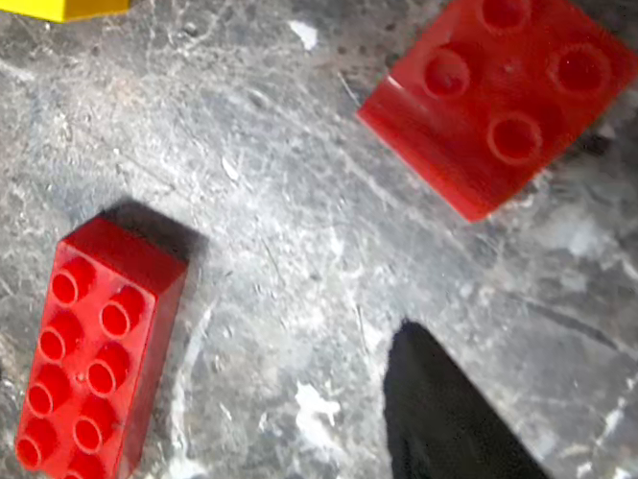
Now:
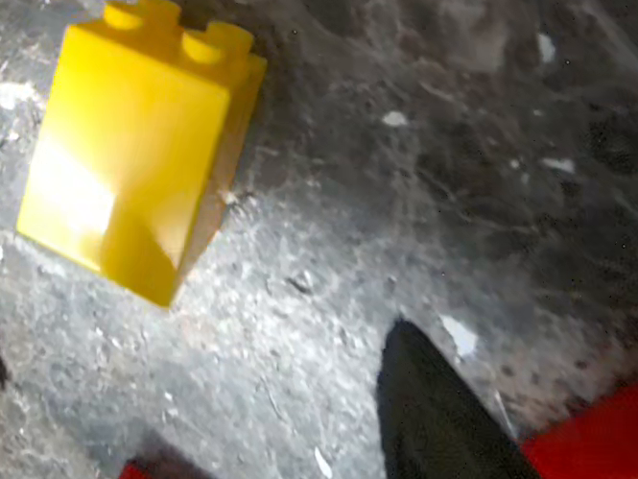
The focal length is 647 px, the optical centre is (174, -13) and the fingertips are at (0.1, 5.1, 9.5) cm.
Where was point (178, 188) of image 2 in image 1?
out of view
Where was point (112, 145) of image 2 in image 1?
out of view
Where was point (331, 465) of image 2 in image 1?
[236, 169]
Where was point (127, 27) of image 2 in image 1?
out of view
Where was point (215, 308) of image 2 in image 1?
[136, 69]
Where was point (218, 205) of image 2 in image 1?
out of view
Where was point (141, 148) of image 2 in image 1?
out of view
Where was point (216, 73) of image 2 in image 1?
out of view
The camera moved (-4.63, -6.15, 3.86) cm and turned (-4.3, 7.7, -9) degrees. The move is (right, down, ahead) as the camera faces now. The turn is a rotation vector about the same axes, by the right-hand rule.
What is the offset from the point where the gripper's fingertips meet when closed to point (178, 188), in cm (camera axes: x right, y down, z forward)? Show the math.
Match in image 1: out of view, so can't triangulate
Depth by eye ≈ 11.0 cm
Right of the camera ≈ 0.1 cm
Down from the camera ≈ 3.2 cm
Offset = (right, down, depth) - fingertips = (0.1, 3.2, 11.0) - (0.1, 5.1, 9.5) = (0.0, -1.9, 1.5) cm
Between the fingers? no
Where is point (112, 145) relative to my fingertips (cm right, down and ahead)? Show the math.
Match in image 1: out of view, so can't triangulate
Depth by eye ≈ 11.3 cm
Right of the camera ≈ -1.1 cm
Down from the camera ≈ 2.6 cm
Offset = (right, down, depth) - fingertips = (-1.1, 2.6, 11.3) - (0.1, 5.1, 9.5) = (-1.2, -2.5, 1.8) cm
Between the fingers? no
